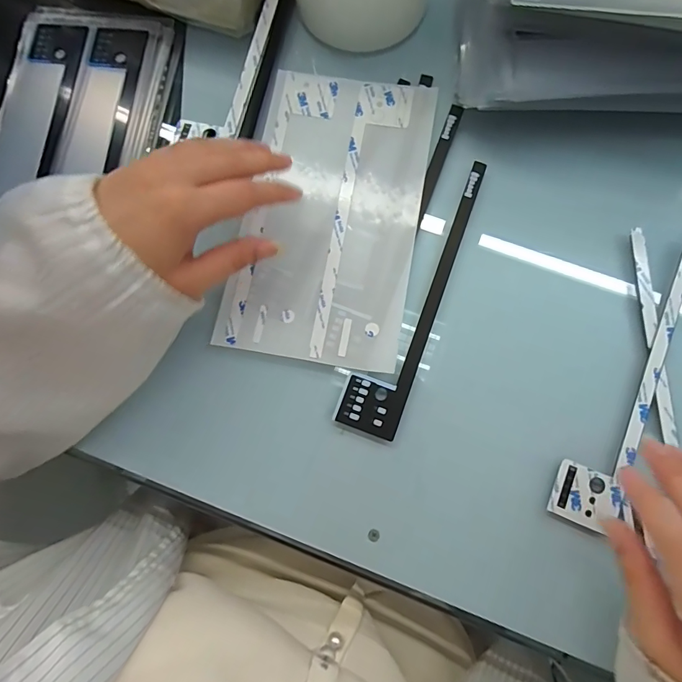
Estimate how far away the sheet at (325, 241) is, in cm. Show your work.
Opposite edges: (350, 79), (302, 361)
Actual size ≈ 22.1 cm
Size in pixels = √((350 - 302)² + (361 - 79)²) = 286 px
Focal length ≈ 410 px
Depth = focal length × actual size / size in pixels = 410 × 22.1 / 286 = 31.7 cm
